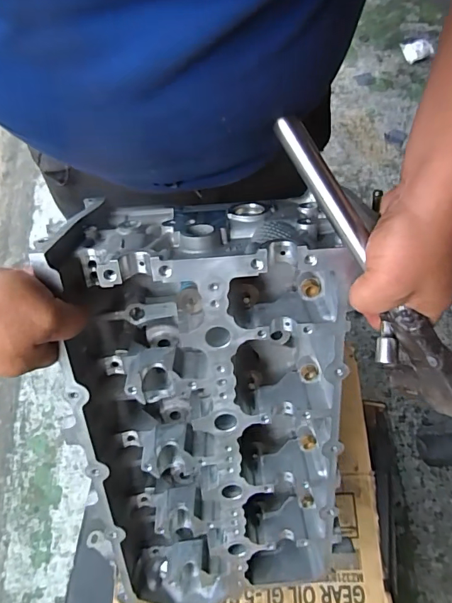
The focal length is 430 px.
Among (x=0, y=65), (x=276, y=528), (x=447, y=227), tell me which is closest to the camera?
(x=0, y=65)

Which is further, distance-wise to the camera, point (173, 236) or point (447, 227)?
point (173, 236)

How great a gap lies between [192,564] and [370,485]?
0.921ft

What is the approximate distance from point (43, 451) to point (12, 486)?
95 millimetres

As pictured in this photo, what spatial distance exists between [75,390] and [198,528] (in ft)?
0.727

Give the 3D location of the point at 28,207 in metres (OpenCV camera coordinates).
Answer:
(-0.617, -0.304, 1.350)

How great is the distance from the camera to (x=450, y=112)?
0.823ft

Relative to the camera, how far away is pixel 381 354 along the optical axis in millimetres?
335

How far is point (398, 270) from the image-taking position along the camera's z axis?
0.904 ft

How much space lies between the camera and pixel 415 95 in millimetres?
1384

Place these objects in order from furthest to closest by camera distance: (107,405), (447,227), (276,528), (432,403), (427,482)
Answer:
(427,482) > (276,528) > (107,405) > (432,403) > (447,227)

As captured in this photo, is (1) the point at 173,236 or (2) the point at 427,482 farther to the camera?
(2) the point at 427,482

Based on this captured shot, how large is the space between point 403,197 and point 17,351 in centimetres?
29.0

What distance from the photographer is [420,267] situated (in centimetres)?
27.6

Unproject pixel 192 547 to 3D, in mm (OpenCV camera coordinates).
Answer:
(-38, 287, 546)

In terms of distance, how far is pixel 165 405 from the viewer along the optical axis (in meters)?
0.487

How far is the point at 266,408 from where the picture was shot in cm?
41.6

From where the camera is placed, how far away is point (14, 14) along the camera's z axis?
18.1 centimetres

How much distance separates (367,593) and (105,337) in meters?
0.514

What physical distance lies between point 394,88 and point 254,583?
149.5 centimetres

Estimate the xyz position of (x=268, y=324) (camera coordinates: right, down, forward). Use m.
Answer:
(0.037, 0.017, 0.363)

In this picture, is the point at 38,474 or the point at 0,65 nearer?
the point at 0,65

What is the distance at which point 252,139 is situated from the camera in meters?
0.295
